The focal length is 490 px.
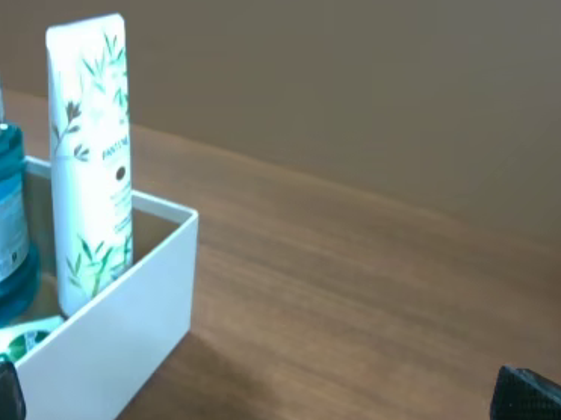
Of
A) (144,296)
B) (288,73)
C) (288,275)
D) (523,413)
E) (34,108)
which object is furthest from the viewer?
(34,108)

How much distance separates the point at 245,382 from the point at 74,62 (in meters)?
0.225

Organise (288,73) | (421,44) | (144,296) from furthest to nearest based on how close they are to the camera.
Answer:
1. (288,73)
2. (421,44)
3. (144,296)

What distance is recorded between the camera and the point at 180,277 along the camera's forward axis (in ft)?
1.038

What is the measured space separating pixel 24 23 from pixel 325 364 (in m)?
0.676

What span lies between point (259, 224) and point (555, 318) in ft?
0.969

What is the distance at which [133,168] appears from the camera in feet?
1.945

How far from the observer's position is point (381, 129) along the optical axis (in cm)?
58.9

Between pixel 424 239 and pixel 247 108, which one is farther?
pixel 247 108

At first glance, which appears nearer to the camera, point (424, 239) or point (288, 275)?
point (288, 275)

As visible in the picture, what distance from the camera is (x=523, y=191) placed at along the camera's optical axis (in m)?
0.559

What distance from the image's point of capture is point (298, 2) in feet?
1.849

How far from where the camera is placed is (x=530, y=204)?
562 mm

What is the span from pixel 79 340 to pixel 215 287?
0.196 metres

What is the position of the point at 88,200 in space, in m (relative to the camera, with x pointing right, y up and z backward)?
(-0.108, 0.006, -0.274)

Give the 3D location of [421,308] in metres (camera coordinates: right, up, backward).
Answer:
(0.123, -0.087, -0.433)

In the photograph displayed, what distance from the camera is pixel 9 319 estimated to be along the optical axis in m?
0.334

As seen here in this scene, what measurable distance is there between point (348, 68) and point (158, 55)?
0.264 metres

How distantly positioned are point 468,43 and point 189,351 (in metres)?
0.417

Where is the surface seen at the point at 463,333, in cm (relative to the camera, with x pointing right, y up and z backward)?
(15.3, -10.3, -41.2)

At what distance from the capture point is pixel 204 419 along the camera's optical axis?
0.301m

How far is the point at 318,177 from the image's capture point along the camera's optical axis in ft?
2.124

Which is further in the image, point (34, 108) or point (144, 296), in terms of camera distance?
point (34, 108)
